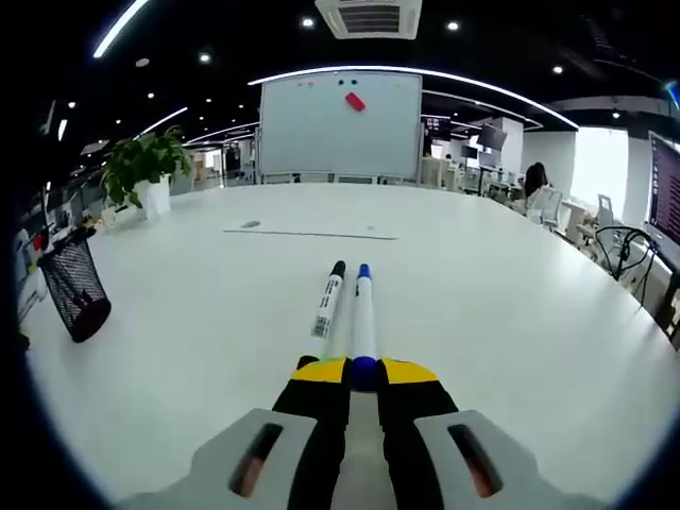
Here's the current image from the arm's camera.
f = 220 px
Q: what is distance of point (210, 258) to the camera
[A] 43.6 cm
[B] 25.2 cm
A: [B] 25.2 cm
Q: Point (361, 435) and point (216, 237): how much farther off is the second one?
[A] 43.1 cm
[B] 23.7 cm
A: [B] 23.7 cm
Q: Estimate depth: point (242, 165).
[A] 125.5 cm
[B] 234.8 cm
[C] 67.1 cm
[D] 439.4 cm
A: [D] 439.4 cm
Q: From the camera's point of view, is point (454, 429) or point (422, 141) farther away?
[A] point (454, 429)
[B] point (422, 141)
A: [B] point (422, 141)
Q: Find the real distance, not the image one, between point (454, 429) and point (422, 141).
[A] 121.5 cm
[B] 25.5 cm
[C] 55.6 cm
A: [A] 121.5 cm
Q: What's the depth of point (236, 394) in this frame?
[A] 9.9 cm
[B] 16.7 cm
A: [A] 9.9 cm
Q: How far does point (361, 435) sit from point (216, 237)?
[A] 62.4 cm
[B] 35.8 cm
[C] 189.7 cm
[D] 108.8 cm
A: [B] 35.8 cm
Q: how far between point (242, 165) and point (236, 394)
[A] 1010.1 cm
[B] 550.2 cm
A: [B] 550.2 cm
